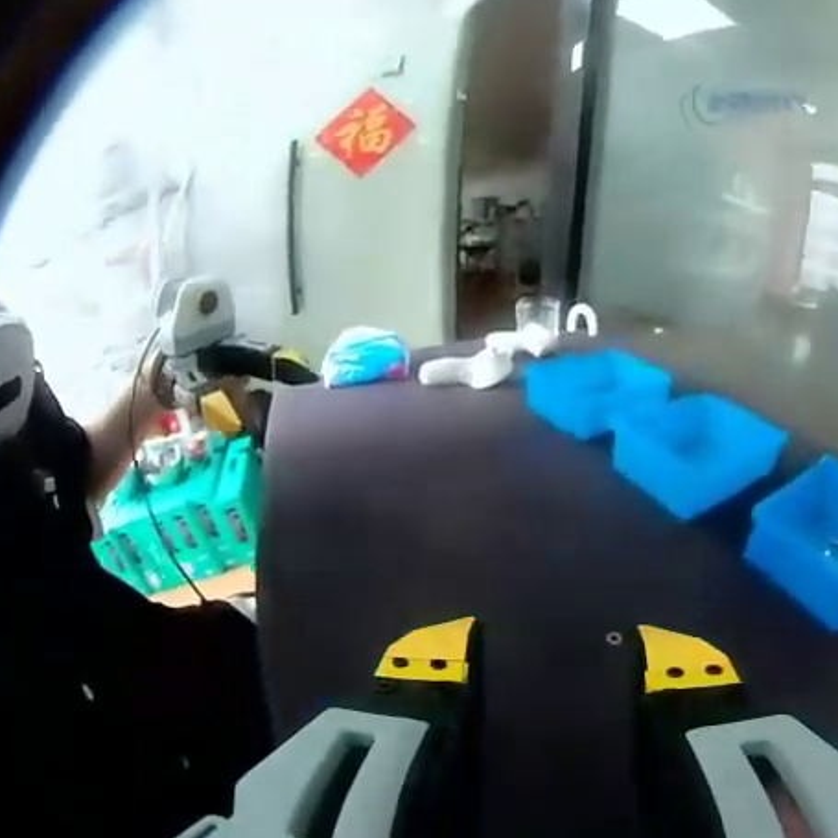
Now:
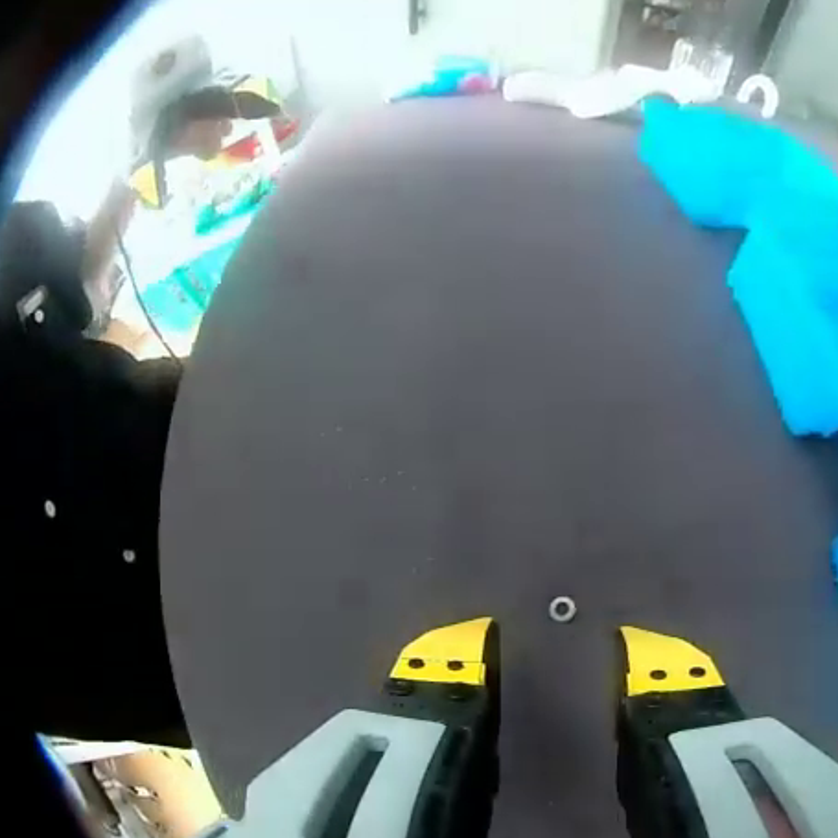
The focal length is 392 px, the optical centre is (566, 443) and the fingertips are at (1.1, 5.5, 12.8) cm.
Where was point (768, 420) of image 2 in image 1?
[668, 524]
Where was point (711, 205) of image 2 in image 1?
[585, 424]
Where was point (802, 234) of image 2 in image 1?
[646, 415]
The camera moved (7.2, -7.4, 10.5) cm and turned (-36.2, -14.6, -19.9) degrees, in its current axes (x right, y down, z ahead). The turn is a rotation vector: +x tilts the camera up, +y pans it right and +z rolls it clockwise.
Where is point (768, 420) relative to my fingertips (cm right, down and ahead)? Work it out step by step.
Same point in image 1: (668, 524)
Lens distortion: too large to triangulate
Depth by eye: about 17.7 cm
Right of the camera: about 10.1 cm
Down from the camera: about -1.1 cm
From the fingertips = (right, down, depth) - fingertips = (10.1, -1.1, 17.7) - (1.1, 5.5, 12.8) = (9.0, -6.6, 4.9) cm
Between the fingers? no
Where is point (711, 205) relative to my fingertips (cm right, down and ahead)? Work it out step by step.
Same point in image 1: (585, 424)
Lens distortion: too large to triangulate
Depth by eye: about 21.0 cm
Right of the camera: about 9.6 cm
Down from the camera: about -15.7 cm
From the fingertips = (right, down, depth) - fingertips = (9.6, -15.7, 21.0) - (1.1, 5.5, 12.8) = (8.5, -21.2, 8.2) cm
Between the fingers? no
